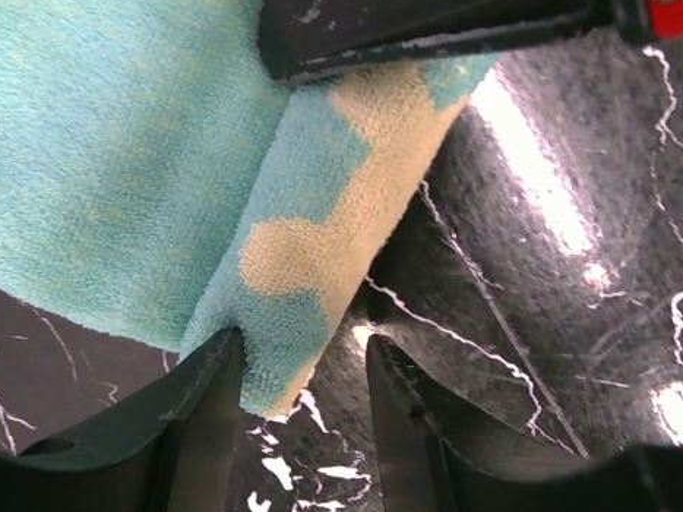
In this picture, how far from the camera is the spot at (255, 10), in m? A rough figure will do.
Maybe 0.13 metres.

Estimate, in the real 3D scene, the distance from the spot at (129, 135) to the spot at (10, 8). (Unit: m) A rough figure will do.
About 0.04 metres apart.

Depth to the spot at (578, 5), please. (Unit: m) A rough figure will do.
Somewhere near 0.07 metres.

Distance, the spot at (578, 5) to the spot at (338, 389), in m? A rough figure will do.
Best guess: 0.13 metres.

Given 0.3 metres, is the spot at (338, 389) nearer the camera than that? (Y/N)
Y

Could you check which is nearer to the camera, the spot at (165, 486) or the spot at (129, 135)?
Closer: the spot at (165, 486)

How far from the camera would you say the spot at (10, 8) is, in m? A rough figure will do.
The depth is 0.12 metres.

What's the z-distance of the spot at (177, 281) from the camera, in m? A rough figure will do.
0.15 metres.

